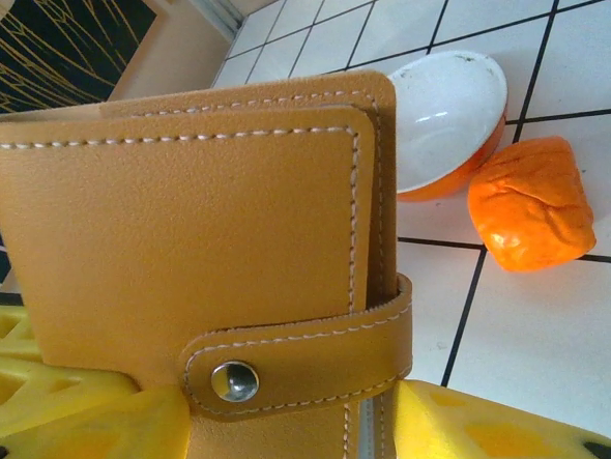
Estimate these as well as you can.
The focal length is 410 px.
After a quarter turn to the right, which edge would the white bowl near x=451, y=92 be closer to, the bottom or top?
Bottom.
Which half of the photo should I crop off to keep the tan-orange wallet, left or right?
Right.
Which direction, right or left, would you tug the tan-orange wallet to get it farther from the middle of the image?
Left.
